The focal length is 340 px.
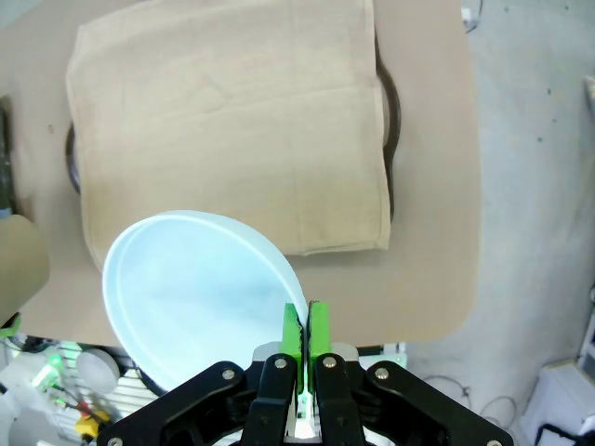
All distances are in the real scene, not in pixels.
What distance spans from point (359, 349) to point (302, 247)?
1.014ft

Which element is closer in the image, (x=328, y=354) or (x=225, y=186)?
(x=328, y=354)

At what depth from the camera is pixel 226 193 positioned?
0.394 m

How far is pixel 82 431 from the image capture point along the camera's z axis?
2.099 feet

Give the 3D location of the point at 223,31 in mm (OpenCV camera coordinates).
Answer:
(-88, -233, 342)

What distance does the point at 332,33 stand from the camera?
34.1 centimetres

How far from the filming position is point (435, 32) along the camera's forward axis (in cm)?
34.0

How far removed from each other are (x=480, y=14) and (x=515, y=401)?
2.036m

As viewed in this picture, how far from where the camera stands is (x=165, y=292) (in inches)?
6.59

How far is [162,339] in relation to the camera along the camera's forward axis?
17.4cm

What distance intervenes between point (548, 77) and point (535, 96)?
0.439ft

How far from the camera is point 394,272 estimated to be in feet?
1.365

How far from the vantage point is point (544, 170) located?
47.16 inches

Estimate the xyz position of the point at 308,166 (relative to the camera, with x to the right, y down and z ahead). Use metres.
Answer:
(0.011, -0.072, 0.382)

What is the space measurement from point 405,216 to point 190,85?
0.306 m

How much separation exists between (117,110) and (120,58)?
2.74 inches

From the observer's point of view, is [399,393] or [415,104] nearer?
[399,393]

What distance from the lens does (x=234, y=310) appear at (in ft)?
0.567

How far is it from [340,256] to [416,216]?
0.107 meters

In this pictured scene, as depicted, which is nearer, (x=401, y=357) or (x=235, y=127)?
(x=235, y=127)

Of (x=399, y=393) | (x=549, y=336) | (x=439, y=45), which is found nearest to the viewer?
(x=399, y=393)

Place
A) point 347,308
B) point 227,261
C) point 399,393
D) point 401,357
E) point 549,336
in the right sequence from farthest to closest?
point 549,336
point 401,357
point 347,308
point 227,261
point 399,393

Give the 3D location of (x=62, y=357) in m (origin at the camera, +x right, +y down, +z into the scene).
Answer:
(-0.604, 0.327, 0.670)
